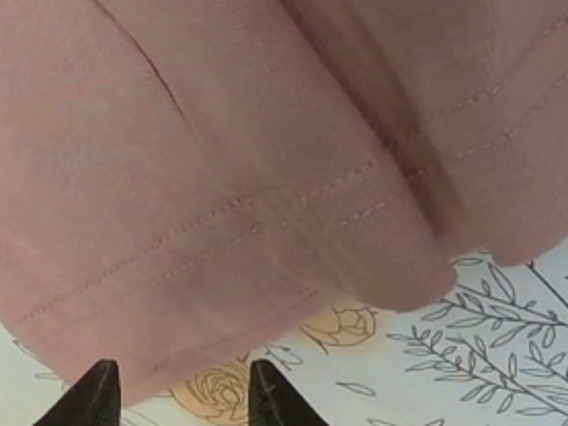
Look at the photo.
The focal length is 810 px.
How far away from the viewer does the point at (124, 111) sit, in centimetres? Reply in plain English.

Close to 15.2cm.

Estimate depth: the point at (493, 105). Use centimetres. Reply in plain English.

About 12.9cm from the camera.

Need depth of the point at (50, 168) from the camera. Use centimetres. Reply in plain English.

Depth: 16.5cm.

Figure out whether the point at (128, 373) or the point at (507, 39) is nearer the camera. Reply in plain English.

Going with the point at (507, 39).

how far between the point at (128, 373) and the point at (124, 111)
Use centimetres. Reply in plain English.

My estimate is 7.2cm.

How far is the point at (210, 11) from me, looking through this camera, in centimetres? Reply in plain English.

Approximately 13.4cm.

Depth to the point at (277, 29), please. Use centimetres. Reply in plain English.

It's about 13.4cm away.

How far apart, point to point, are the point at (210, 11) and the point at (50, 168), in centimetres? Reply in plain English.

My estimate is 5.4cm.

